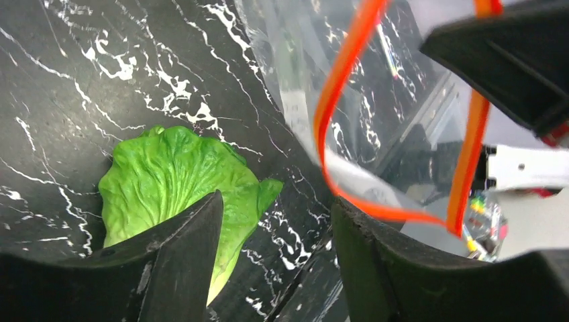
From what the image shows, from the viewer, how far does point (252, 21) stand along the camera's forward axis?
1.158 feet

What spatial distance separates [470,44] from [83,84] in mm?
291

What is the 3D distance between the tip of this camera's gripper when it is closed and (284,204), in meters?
0.233

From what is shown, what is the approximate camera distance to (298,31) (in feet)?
1.303

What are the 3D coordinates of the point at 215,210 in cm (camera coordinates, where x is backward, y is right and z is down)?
(-14.3, -3.1, 2.3)

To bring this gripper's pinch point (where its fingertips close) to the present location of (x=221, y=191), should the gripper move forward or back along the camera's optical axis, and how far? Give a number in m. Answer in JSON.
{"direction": "forward", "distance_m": 0.077}

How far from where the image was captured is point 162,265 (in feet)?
0.261

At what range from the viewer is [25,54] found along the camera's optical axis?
0.742 feet

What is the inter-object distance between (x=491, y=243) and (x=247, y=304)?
2.406 feet

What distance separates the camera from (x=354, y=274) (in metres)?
0.105

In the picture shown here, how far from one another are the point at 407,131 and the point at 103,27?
0.511m

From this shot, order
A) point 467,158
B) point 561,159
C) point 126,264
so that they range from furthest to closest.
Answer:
point 561,159
point 467,158
point 126,264

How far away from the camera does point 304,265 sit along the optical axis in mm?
398

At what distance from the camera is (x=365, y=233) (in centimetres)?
9.4

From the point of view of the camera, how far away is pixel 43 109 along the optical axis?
233mm

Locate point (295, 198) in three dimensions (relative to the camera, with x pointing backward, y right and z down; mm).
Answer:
(-390, 22, 47)

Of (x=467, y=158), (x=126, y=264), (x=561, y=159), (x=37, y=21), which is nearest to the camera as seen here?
(x=126, y=264)

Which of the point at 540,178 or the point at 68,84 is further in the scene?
the point at 540,178

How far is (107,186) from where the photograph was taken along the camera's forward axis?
0.720ft

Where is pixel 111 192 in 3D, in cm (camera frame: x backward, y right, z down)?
(-21.8, -12.7, 2.2)

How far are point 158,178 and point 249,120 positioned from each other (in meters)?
0.155

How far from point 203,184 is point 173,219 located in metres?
0.118

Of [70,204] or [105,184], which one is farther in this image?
[70,204]

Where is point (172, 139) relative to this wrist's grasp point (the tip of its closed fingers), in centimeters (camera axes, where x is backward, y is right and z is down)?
(-7.9, -8.3, -3.8)

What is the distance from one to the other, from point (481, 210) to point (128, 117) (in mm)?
822

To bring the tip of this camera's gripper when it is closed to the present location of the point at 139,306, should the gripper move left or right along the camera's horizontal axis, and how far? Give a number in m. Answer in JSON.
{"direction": "left", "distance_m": 0.031}

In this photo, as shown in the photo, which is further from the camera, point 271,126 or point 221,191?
point 271,126
